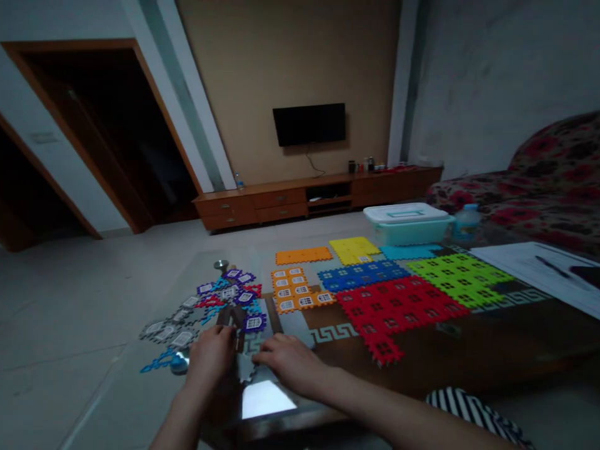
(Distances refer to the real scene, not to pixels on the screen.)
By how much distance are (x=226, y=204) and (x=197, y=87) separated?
4.120 ft

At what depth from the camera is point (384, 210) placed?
2.550 feet

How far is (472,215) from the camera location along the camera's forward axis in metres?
0.67

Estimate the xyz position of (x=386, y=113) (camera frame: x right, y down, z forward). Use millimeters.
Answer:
(1393, -2389, 3177)

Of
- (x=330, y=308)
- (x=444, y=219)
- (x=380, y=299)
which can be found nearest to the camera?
(x=380, y=299)

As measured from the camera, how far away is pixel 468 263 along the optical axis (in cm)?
60.0

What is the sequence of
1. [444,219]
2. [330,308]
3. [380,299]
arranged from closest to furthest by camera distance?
[380,299], [444,219], [330,308]

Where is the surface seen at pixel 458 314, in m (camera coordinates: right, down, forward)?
(0.328, 0.245, 0.427)

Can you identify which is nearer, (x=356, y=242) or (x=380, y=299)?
(x=380, y=299)

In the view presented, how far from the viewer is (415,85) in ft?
6.46

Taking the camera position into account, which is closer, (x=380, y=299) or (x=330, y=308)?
(x=380, y=299)

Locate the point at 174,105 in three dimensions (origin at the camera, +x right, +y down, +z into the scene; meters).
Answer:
(-1.021, -1.293, 1.542)

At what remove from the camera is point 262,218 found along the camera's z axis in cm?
200.1

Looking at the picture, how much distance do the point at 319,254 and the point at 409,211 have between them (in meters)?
0.39

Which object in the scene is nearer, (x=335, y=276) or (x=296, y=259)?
(x=335, y=276)

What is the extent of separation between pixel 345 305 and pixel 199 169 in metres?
2.06

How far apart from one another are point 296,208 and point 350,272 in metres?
1.49

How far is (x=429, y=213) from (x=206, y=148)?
77.11 inches

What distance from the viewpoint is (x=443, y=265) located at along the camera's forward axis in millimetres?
600

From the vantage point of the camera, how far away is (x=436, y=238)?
70.9 cm

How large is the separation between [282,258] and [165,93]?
6.475ft

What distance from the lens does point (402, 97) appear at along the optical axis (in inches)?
79.09

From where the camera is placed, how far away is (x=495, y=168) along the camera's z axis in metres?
1.79
